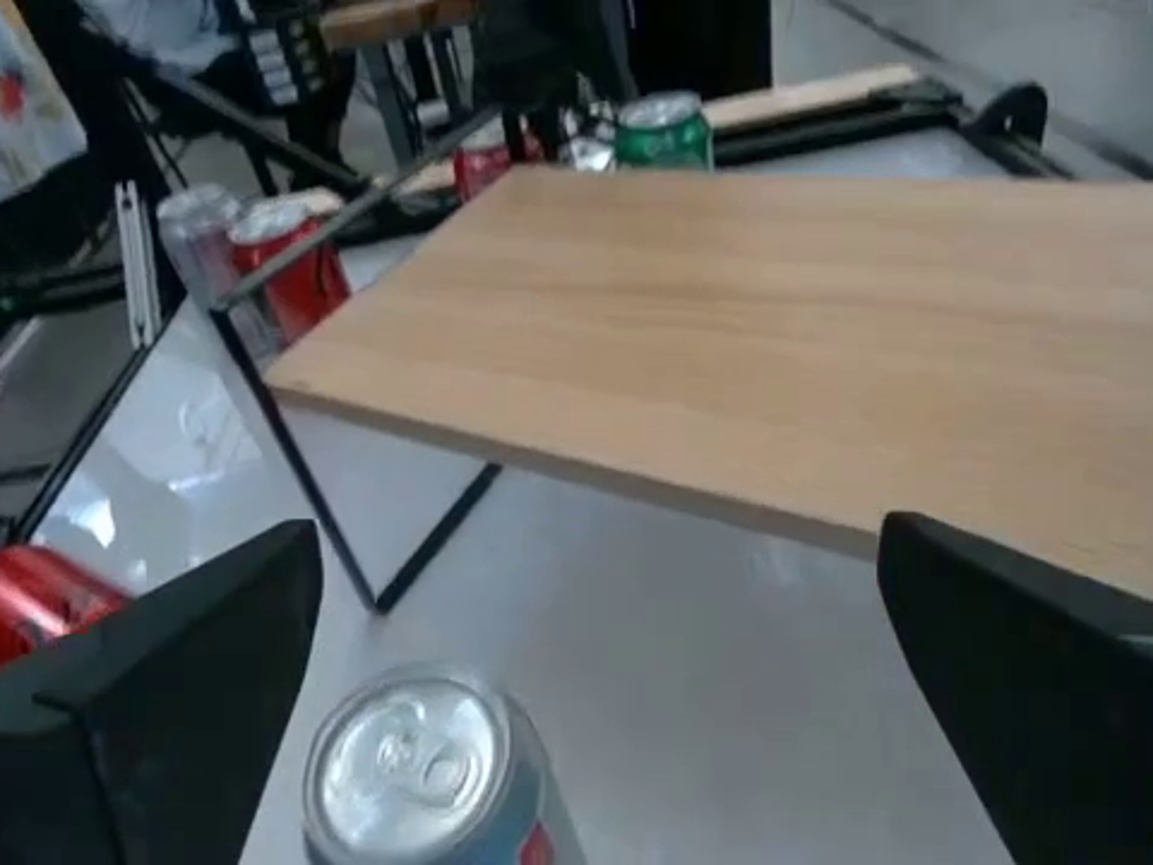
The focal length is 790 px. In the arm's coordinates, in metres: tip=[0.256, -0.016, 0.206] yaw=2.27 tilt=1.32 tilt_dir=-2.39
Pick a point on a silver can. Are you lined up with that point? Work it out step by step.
Silver can: pixel (431, 784)
Going straight down, the gripper lands at: (655, 807)
Gap right in the image ≈ -0.053 m
Gap up in the image ≈ 0.025 m
Image right, in the arm's axes = (cos(yaw), sin(yaw)) = (cos(2.27), sin(2.27)) = (-0.644, 0.765)
Image up, in the arm's axes = (-sin(yaw), cos(yaw)) = (-0.765, -0.644)
Move = gap right × image right + gap up × image up = -0.053 × (-0.644, 0.765) + 0.025 × (-0.765, -0.644) = (0.015, -0.057) m
New position = tip + move = (0.256, -0.016) + (0.015, -0.057) = (0.271, -0.073) m
Distance to move = √(0.015² + (-0.057)²) = 0.059 m
Lined up (within 0.02 m)? 0.059 ≥ 0.02, so no
